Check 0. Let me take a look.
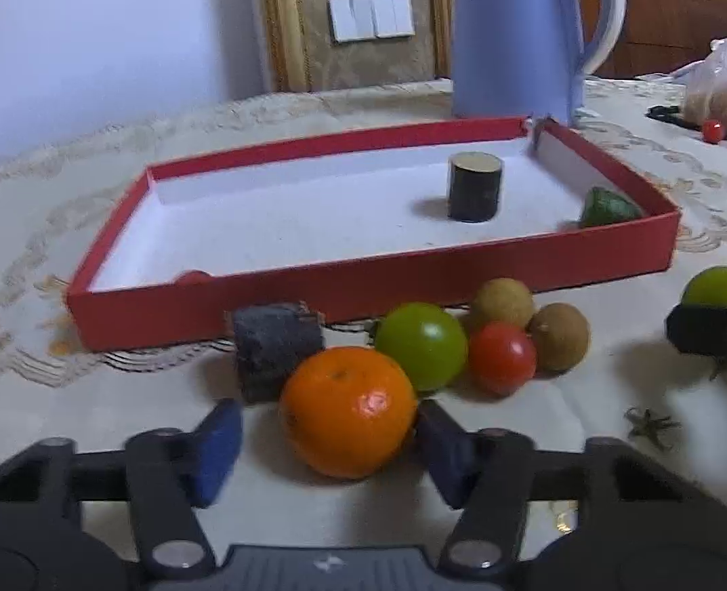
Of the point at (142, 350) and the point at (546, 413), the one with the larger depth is the point at (142, 350).
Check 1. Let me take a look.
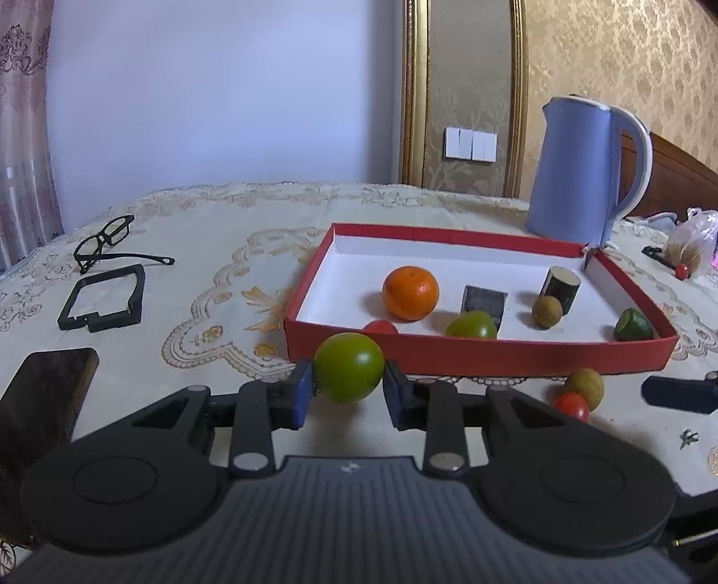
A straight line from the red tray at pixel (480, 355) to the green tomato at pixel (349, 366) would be 9.6 centimetres long.
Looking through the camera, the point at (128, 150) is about 83.7 centimetres away.
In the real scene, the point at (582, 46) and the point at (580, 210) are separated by 102.2 centimetres, point to point.
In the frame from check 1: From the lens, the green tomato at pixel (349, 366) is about 13.4 centimetres away.
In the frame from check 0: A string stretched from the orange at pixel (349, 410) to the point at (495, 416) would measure 6.1 centimetres.
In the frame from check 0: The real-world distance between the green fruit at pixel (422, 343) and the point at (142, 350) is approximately 13.2 centimetres.
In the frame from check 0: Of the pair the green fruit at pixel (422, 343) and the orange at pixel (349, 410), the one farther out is the green fruit.
